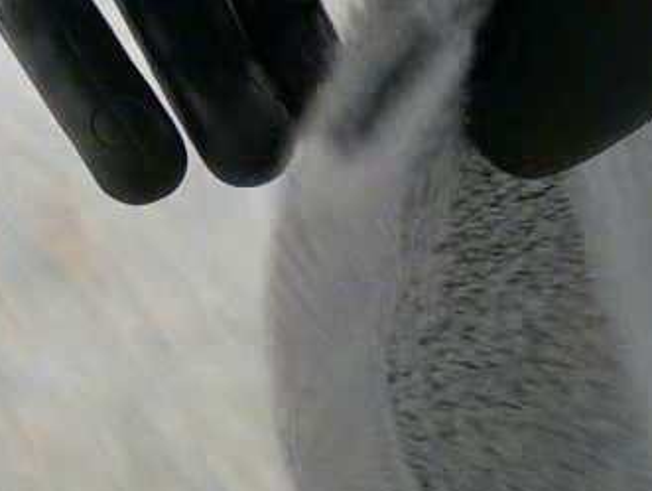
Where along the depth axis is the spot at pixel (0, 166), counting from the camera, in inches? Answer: It's roughly 18.6in from the lens.
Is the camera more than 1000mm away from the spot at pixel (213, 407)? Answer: No.
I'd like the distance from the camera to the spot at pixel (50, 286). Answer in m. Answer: The camera is 0.463m from the spot at pixel (50, 286).
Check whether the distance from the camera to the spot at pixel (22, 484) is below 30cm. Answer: No.
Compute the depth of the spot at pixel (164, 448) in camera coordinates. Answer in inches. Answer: Roughly 17.8in.
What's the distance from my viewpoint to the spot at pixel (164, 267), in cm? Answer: Roughly 47.3cm.
